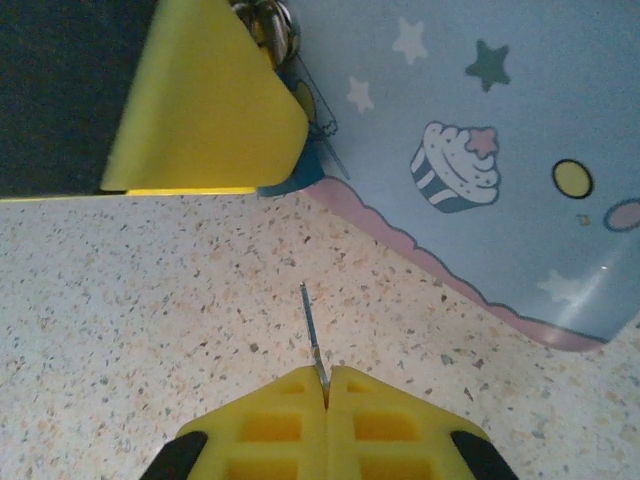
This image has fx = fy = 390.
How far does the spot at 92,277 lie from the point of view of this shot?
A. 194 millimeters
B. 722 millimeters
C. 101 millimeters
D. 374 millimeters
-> A.
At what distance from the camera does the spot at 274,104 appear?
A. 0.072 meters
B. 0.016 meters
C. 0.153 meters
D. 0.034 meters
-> A.
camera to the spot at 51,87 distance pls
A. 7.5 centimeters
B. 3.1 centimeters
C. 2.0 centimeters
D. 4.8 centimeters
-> D.
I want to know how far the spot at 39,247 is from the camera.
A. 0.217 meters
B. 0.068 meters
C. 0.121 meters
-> A.
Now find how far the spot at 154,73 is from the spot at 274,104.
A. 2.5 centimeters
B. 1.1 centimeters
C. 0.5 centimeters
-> A.
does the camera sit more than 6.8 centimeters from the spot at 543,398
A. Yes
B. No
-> A.
